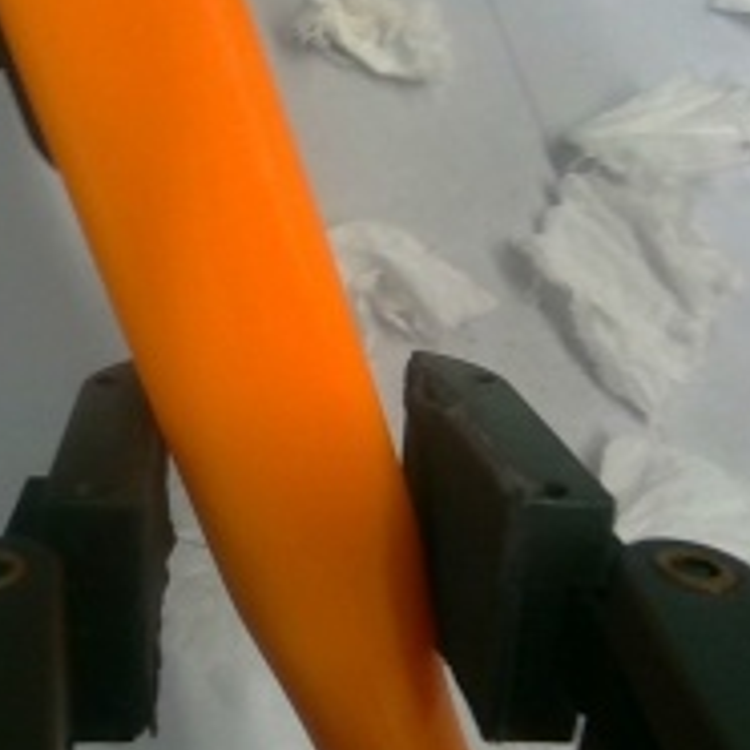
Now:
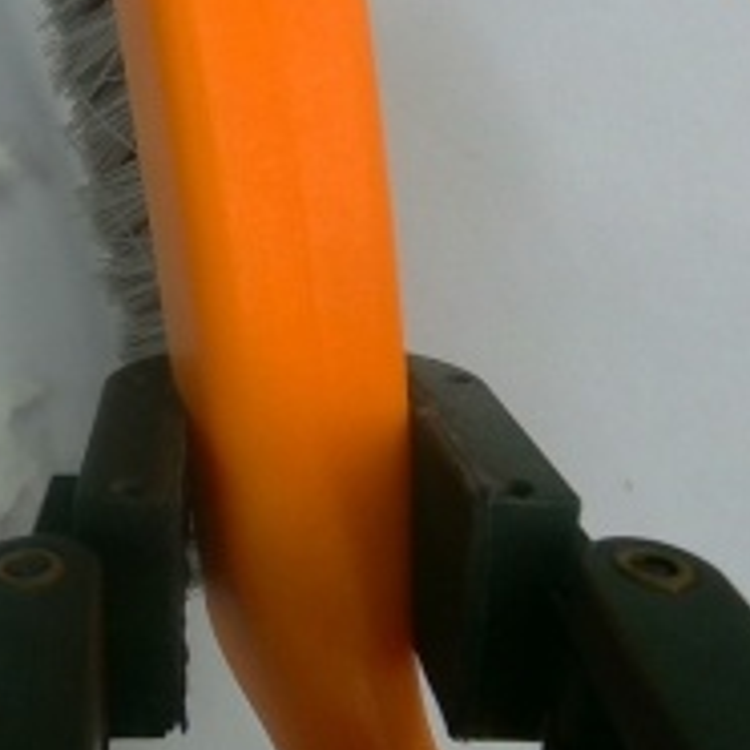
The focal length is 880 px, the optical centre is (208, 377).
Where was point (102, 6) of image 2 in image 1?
out of view
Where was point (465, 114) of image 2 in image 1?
out of view
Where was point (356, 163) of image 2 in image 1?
out of view
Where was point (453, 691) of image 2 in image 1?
on the gripper
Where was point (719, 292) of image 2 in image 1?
out of view
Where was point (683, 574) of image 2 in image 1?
on the gripper
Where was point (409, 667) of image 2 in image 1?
on the gripper
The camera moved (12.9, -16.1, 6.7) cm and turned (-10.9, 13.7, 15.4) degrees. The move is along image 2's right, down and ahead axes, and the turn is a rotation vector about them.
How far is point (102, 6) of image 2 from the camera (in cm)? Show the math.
In image 1: out of view, so can't triangulate
Estimated depth ≈ 10.6 cm
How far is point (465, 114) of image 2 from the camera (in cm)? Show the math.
In image 1: out of view, so can't triangulate
Estimated depth ≈ 19.6 cm
